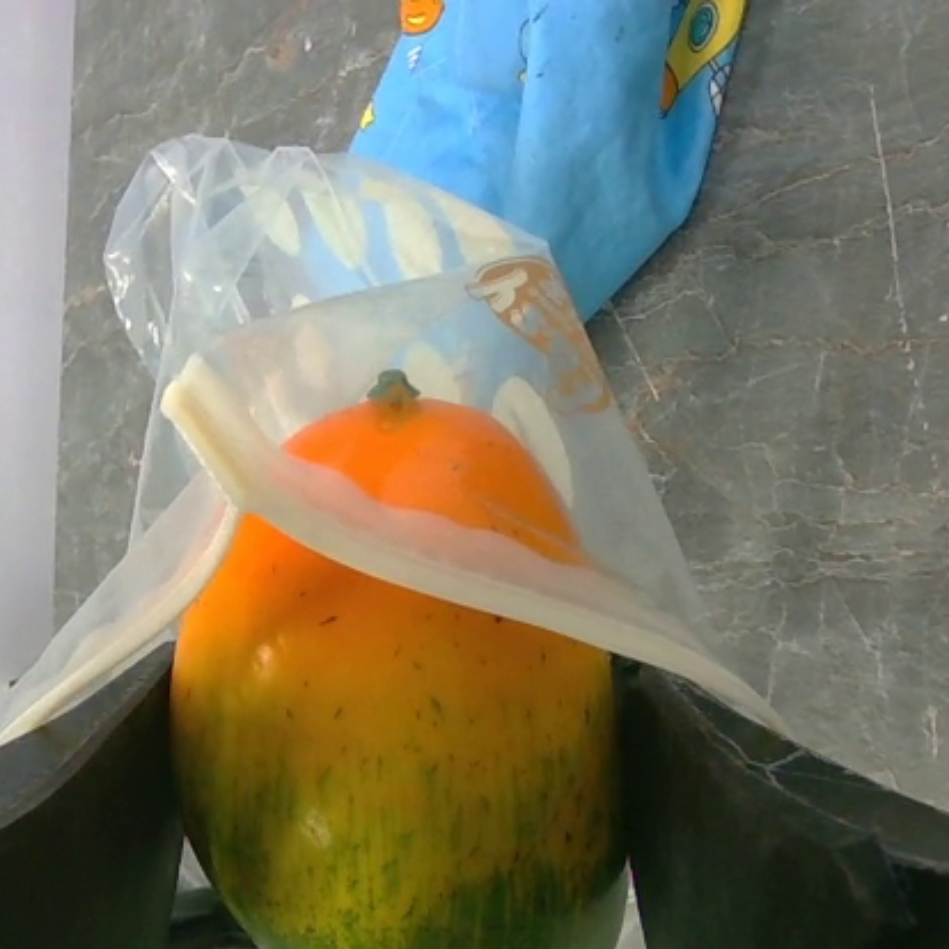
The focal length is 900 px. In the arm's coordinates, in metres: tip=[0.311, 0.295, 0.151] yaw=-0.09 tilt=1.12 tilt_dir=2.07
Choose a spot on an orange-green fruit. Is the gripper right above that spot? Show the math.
Orange-green fruit: at (395, 755)
Spot straight below the gripper: (791, 603)
Gap right in the image ≈ 0.034 m, ignoring height (the point only appears left of the landing spot because of the viewpoint)
Gap up in the image ≈ -0.005 m
Image right, in the arm's axes = (cos(yaw), sin(yaw)) = (cos(-0.09), sin(-0.09)) = (0.996, -0.090)
Image up, in the arm's axes = (-sin(yaw), cos(yaw)) = (0.090, 0.996)
Move = gap right × image right + gap up × image up = 0.034 × (0.996, -0.090) + (-0.005) × (0.090, 0.996) = (0.033, -0.008) m
Target = tip + move = (0.311, 0.295) + (0.033, -0.008) = (0.344, 0.287) m
Length of the move = √(0.033² + (-0.008)²) = 0.034 m
Lined up (within 0.02 m)? 0.034 ≥ 0.02, so no
